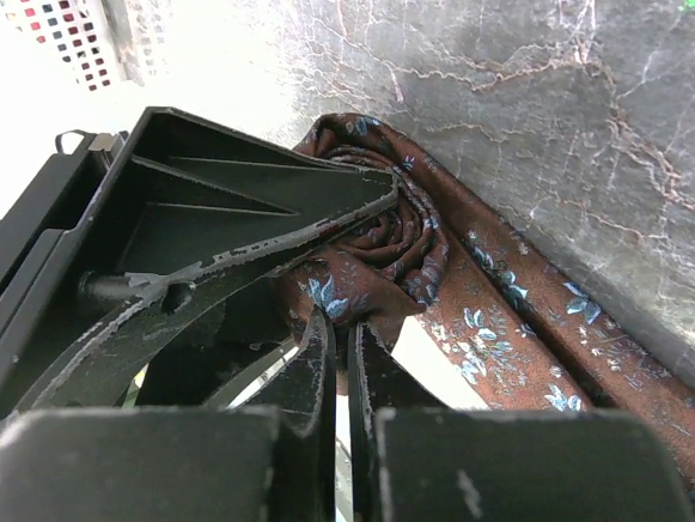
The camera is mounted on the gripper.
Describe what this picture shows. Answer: A black gripper is holding a bunched-up piece of brown fabric with blue and white floral patterns, next to a grey, veined surface.
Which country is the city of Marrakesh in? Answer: Morocco
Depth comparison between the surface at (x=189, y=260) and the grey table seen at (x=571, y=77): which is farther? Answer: the surface at (x=189, y=260)
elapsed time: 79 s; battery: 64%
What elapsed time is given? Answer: 79 s
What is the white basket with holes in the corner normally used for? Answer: It is normally used for holding or carrying things.
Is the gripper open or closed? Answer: Closed, pinching the fabric
